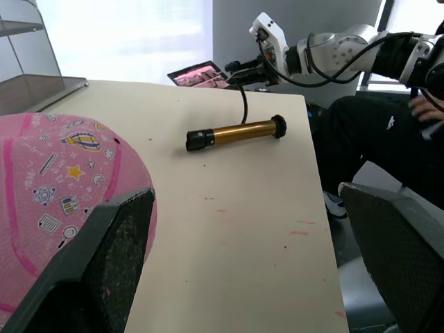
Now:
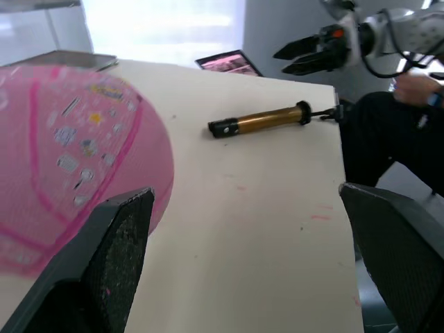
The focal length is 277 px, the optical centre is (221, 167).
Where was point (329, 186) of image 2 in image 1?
[307, 200]
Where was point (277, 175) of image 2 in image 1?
[256, 192]
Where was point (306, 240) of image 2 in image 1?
[289, 258]
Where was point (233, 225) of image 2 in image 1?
[218, 250]
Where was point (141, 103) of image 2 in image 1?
[119, 145]
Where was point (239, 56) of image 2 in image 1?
[210, 67]
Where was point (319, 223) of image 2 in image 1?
[300, 239]
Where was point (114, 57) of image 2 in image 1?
[84, 79]
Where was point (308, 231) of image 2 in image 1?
[291, 248]
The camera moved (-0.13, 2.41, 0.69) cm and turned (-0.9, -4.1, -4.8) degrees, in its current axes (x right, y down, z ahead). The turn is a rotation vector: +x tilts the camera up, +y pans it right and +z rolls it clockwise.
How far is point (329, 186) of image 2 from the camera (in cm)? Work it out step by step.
Same point in image 1: (307, 200)
Lens distortion: small
With the camera's turn undone = (307, 200) rotated by (0.9, 4.1, 4.8) degrees = (326, 204)
Disparity in y = 204 − 186 = 18 px
Pixels from centre = 204 − 167 = 37 px
Depth = (focal length × move down − pixels from centre × move ahead) ÷ disparity = (277 × 2.41 − 37 × 0.69) ÷ 18 = (667.57 − 25.53) ÷ 18 = 642.04 ÷ 18 = 35.7 cm
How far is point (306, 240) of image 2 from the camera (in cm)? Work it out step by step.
Same point in image 1: (289, 258)
Lens distortion: small
With the camera's turn undone = (289, 258) rotated by (0.9, 4.1, 4.8) degrees = (302, 261)
Disparity in y = 261 − 240 = 21 px
Pixels from centre = 261 − 167 = 94 px
Depth = (focal length × move down − pixels from centre × move ahead) ÷ disparity = (277 × 2.41 − 94 × 0.69) ÷ 21 = (667.57 − 64.86) ÷ 21 = 602.71 ÷ 21 = 28.7 cm
